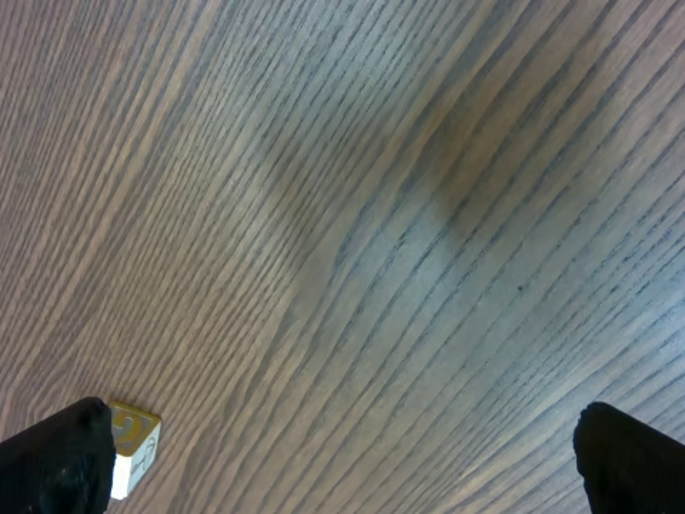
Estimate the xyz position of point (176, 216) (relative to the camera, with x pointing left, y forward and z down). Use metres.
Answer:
(0.074, 0.209, -0.018)

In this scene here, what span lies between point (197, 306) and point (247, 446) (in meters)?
0.084

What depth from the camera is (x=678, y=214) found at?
6.71 inches

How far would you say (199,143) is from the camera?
0.641ft

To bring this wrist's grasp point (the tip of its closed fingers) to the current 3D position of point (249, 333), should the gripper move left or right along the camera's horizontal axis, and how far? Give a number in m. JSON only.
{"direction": "left", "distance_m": 0.047}

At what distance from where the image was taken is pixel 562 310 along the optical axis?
192mm

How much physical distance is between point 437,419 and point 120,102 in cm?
20.1

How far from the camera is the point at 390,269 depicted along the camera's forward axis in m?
0.199

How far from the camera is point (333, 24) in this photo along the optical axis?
17.0cm

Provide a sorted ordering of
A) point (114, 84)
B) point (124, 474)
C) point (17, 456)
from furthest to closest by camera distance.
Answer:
point (124, 474), point (114, 84), point (17, 456)

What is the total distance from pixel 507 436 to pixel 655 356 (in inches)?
2.92

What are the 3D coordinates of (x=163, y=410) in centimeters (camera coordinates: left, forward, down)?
(9.6, 25.1, 8.3)

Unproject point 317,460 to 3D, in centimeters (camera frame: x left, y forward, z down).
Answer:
(1.3, 24.4, 10.7)

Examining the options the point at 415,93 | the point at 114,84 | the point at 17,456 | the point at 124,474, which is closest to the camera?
the point at 17,456

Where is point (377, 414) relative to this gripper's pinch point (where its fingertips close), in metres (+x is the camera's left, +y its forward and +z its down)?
(-0.015, 0.132, 0.043)

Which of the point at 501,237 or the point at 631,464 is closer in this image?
the point at 631,464

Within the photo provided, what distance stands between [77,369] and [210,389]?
0.249 feet

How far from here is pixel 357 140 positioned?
0.600ft

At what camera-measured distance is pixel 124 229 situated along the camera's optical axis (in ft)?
0.710

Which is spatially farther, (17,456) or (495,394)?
(495,394)

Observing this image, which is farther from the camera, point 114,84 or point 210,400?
point 210,400

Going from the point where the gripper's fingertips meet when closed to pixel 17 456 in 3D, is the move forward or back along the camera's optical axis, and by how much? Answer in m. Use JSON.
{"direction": "back", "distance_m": 0.028}

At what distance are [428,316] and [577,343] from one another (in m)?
0.064

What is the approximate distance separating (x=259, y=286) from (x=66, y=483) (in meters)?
0.138

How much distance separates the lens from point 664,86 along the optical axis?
15.7cm

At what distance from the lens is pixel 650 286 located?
0.595 feet

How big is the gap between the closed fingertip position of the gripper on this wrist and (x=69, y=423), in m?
0.051
